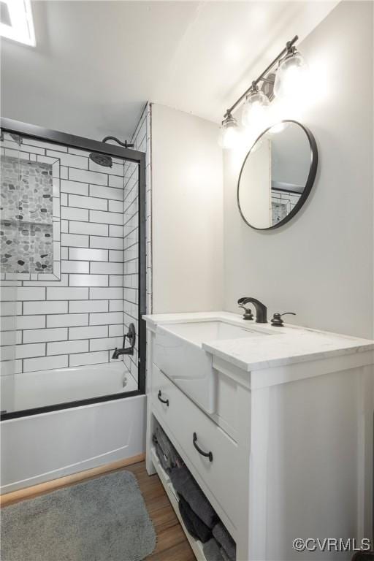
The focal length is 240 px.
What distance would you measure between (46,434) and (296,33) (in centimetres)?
236

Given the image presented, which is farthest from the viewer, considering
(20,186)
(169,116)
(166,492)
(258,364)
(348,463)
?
(20,186)

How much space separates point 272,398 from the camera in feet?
2.00

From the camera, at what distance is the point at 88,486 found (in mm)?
1320

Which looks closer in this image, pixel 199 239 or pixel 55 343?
pixel 199 239

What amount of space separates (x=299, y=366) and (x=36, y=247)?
2172mm

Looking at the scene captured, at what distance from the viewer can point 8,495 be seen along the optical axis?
1257 mm

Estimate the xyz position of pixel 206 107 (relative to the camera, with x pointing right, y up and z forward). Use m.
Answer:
(0.13, 1.15, 1.62)

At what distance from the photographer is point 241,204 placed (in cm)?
154

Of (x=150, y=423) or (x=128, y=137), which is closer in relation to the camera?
(x=150, y=423)

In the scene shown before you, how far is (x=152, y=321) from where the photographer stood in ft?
4.34

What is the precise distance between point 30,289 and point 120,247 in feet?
2.74

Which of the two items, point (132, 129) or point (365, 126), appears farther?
point (132, 129)

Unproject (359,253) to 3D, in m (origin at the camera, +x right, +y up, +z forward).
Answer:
(0.63, 0.10, 0.90)

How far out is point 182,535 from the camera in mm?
1058

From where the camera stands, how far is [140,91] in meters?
1.51

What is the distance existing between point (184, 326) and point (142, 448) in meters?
0.87

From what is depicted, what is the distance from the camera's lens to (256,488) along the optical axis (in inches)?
23.2

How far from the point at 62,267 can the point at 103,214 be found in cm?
62

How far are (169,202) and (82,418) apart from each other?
1414mm

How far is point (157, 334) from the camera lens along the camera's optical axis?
1270mm

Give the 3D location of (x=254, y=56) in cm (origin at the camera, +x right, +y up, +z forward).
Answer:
(34, 114, 124)

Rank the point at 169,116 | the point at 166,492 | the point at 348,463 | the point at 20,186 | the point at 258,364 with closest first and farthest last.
1. the point at 258,364
2. the point at 348,463
3. the point at 166,492
4. the point at 169,116
5. the point at 20,186
